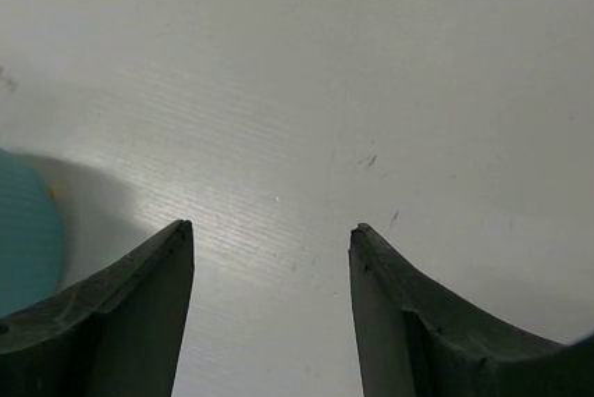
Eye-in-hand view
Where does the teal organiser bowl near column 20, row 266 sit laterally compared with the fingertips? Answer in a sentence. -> The sideways correction needed to align the end effector with the teal organiser bowl near column 20, row 266 is 13.9 centimetres to the left.
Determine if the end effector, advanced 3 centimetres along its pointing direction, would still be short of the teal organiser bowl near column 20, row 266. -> yep
